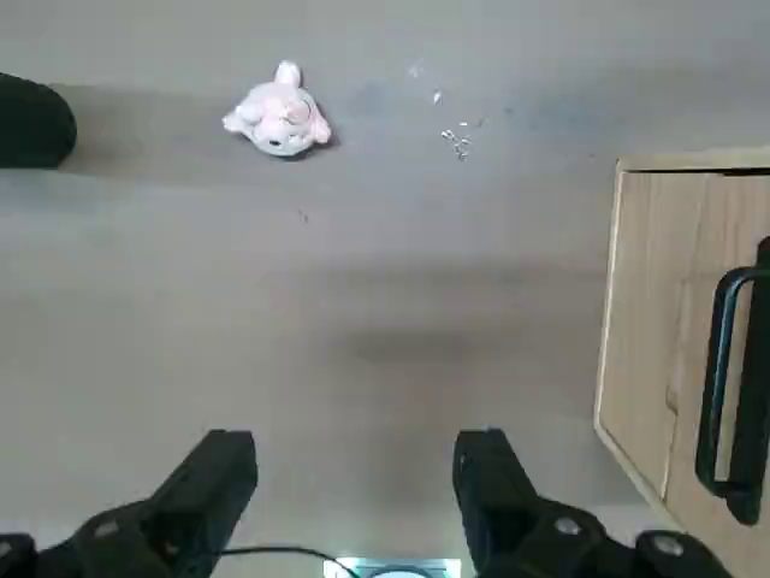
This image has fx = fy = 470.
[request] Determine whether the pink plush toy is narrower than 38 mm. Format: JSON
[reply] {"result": false}
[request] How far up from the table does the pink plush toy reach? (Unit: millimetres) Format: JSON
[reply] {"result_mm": 79}
